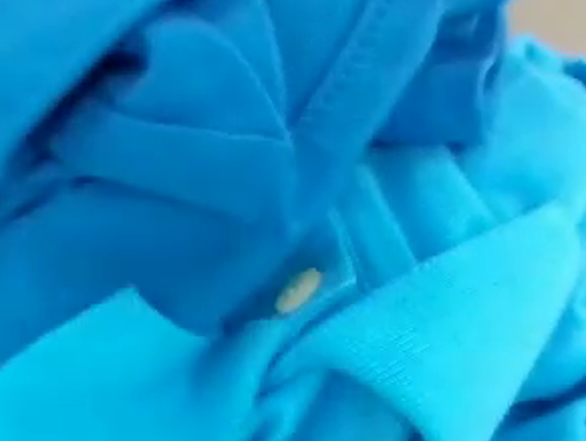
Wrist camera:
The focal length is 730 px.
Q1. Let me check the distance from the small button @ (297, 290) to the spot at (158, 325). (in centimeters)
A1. about 2.7 centimeters

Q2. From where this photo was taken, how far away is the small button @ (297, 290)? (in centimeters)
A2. about 14.0 centimeters

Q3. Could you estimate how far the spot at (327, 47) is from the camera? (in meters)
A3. about 0.136 meters

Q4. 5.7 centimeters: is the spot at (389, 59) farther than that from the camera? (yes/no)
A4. yes

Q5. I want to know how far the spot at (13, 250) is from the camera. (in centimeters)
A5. about 15.1 centimeters

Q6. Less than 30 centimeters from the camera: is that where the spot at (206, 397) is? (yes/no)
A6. yes

